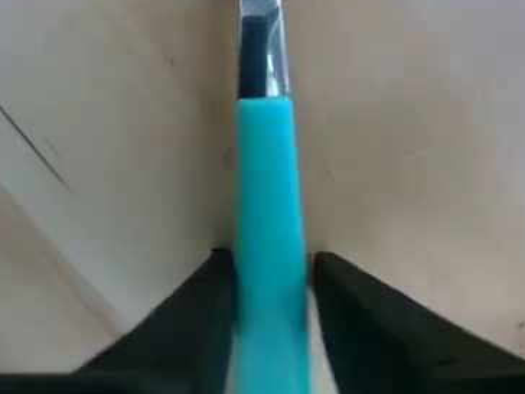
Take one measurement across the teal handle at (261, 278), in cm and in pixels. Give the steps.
Physical span ~ 1.2 cm
Opposite edges: (238, 279), (305, 277)
Span in the image = sqrt((305 - 238)**2 + (279 - 277)**2) = 67 px
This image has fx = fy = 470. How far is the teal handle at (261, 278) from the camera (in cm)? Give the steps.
Distance from the camera = focal length * physical span / span in the image = 470 * 1.2 / 67 = 8.4 cm
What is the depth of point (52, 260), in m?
0.090
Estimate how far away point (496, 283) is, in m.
0.099
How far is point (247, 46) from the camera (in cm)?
7.8
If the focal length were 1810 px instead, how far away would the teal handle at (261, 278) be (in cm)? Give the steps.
Distance from the camera = focal length * physical span / span in the image = 1810 * 1.2 / 67 = 32.4 cm
